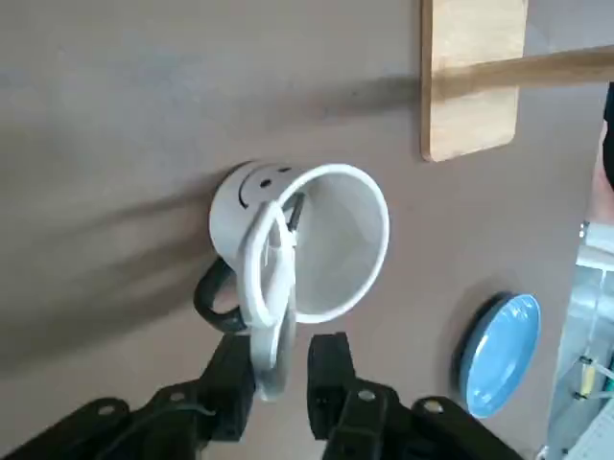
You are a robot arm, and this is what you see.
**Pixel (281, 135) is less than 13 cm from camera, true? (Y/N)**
N.

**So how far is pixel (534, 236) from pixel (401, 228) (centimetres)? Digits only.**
31.6

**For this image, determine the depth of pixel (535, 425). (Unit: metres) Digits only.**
0.789

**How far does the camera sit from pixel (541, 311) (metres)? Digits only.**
0.657

